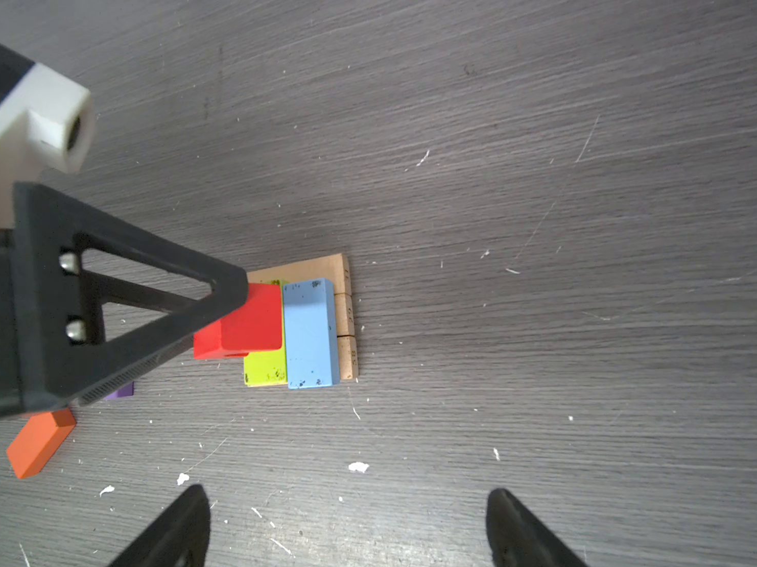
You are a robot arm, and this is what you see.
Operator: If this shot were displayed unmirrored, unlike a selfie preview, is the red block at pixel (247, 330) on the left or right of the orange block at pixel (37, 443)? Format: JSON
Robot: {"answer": "right"}
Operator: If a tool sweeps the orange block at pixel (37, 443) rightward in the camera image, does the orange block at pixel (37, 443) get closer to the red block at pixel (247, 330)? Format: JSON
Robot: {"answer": "yes"}
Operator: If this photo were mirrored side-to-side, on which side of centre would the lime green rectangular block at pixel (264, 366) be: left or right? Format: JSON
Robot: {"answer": "right"}
